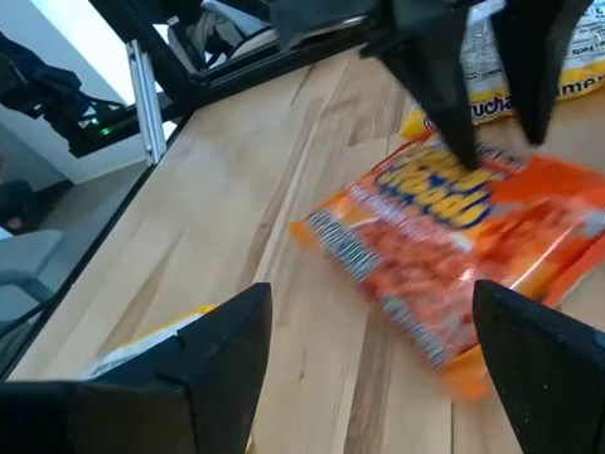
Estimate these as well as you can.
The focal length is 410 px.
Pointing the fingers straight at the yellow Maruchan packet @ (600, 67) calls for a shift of 131 millimetres right and 60 millimetres up.
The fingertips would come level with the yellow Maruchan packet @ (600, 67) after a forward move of 141 millimetres.
